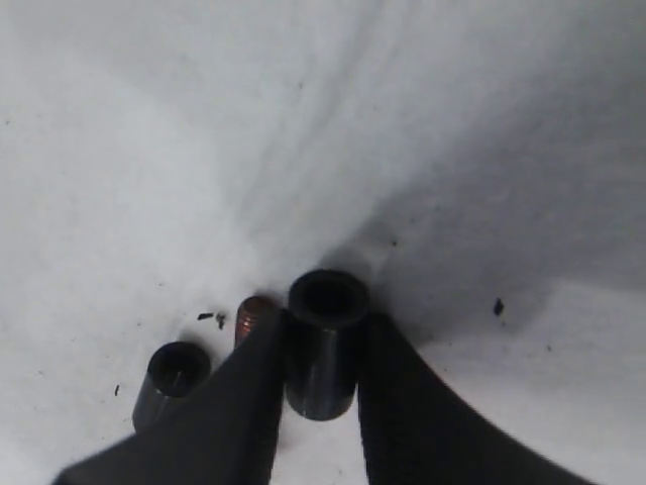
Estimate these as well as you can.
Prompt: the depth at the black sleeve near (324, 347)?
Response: 0.101 m

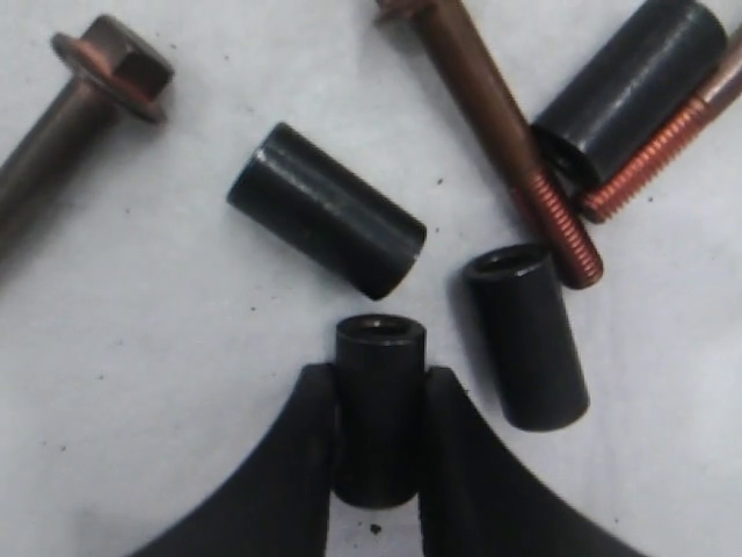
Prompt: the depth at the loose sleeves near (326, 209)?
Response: 0.098 m

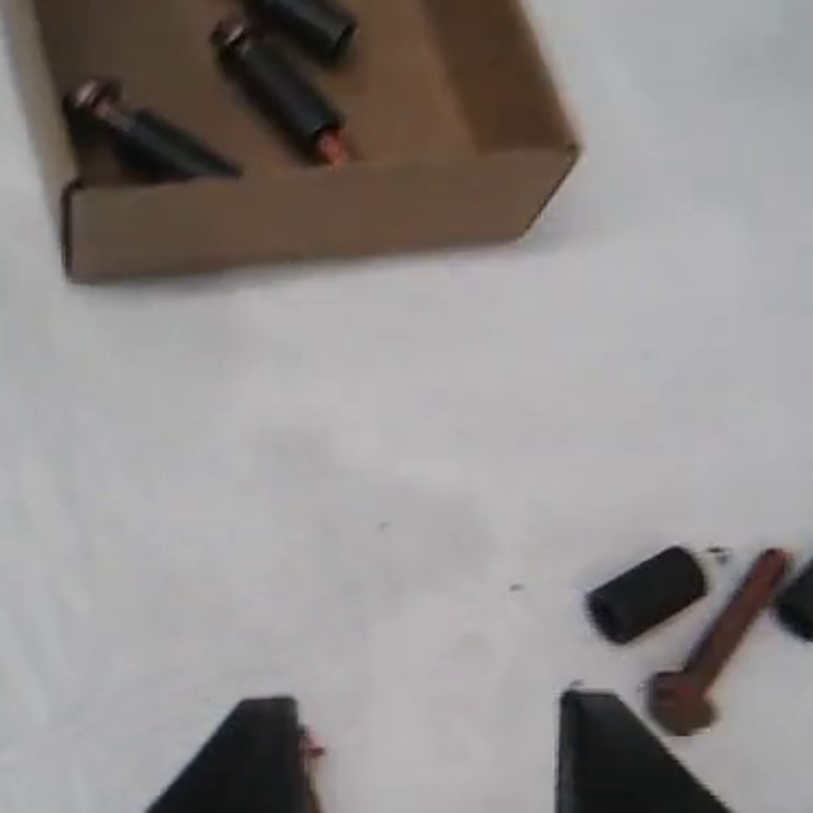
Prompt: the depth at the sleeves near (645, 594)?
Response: 0.318 m

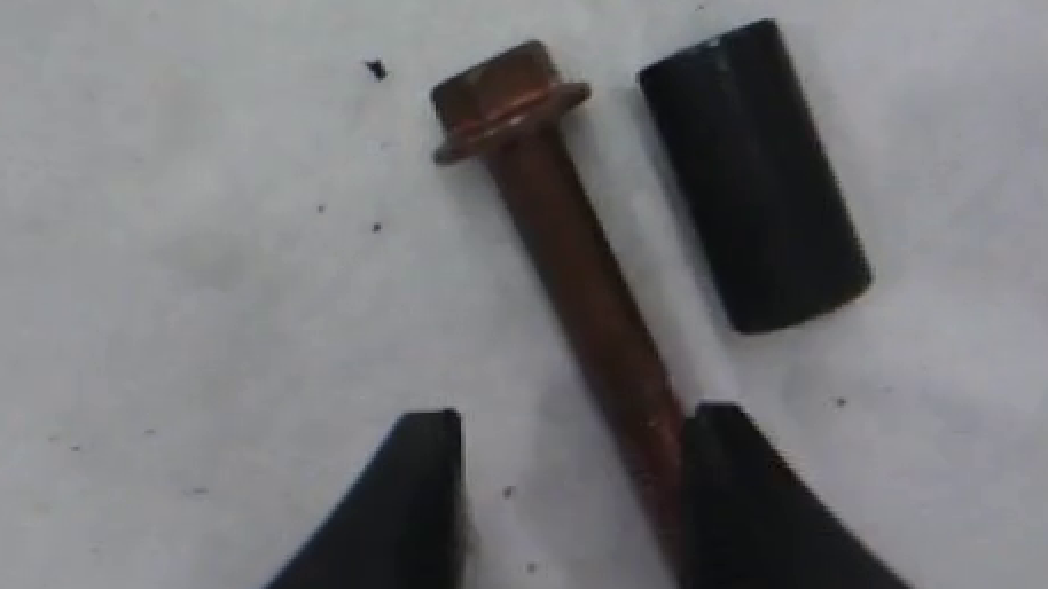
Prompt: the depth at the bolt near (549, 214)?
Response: 0.130 m

